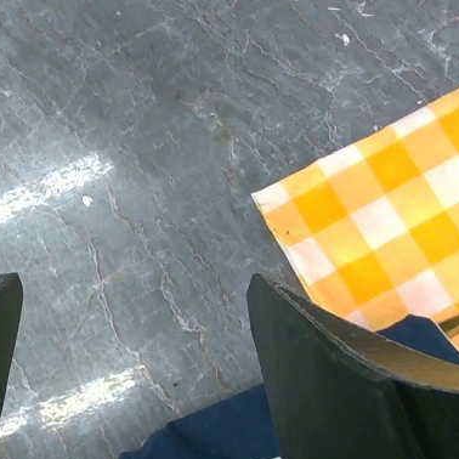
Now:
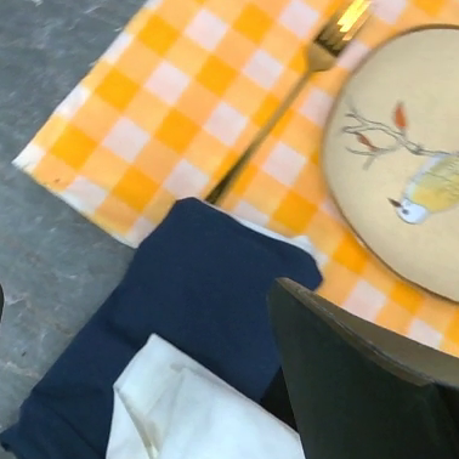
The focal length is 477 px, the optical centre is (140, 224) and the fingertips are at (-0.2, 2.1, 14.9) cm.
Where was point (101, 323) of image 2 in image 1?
[266, 397]
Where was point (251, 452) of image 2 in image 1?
out of view
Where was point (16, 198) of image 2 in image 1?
[236, 230]
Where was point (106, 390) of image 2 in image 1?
out of view
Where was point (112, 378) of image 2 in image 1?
[253, 458]
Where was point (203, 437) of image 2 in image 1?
out of view
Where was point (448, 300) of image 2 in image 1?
out of view
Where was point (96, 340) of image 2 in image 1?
[253, 412]
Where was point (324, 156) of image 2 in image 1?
out of view
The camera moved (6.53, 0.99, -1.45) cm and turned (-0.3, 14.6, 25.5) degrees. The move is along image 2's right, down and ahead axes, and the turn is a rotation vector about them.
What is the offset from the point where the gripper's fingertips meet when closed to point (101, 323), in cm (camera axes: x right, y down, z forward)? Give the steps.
In image 1: (266, 397)
Lens distortion: small
With the camera's turn undone = (266, 397) rotated by (0.3, -14.6, -25.5) degrees = (203, 344)
Shift in x = 203 − 101 = 102 px
Pixels from centre = 203 − 140 = 63 px
Depth = (focal length × move right − pixels from centre × move ahead) / shift = (477 × 6.53 − 63 × (-1.45)) / 102 = (3114.81 − (-91.35)) / 102 = 3206.16 / 102 = 31.4 cm
Right of the camera = (x − centre x) × depth / focal length = (101 − 140) × 31.4 / 477 = -2.6 cm
Down from the camera = (y − centre y) × depth / focal length = (323 − 224) × 31.4 / 477 = 6.5 cm
From the fingertips = (right, down, depth) − fingertips = (-2.6, 6.5, 31.4) − (-0.2, 2.1, 14.9) = (-2.4, 4.4, 16.5) cm
If I closed now, would that point be between the fingertips? no
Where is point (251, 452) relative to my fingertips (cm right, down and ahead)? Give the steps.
In image 1: out of view, so can't triangulate
Estimated depth ≈ 26.1 cm
Right of the camera = (x − centre x) × depth / focal length = (251 − 140) × 26.1 / 477 = 6.1 cm
Down from the camera = (y − centre y) × depth / focal length = (452 − 224) × 26.1 / 477 = 12.5 cm
From the fingertips = (right, down, depth) − fingertips = (6.1, 12.5, 26.1) − (-0.2, 2.1, 14.9) = (6.3, 10.4, 11.2) cm
If I closed now, would that point be between the fingertips? no
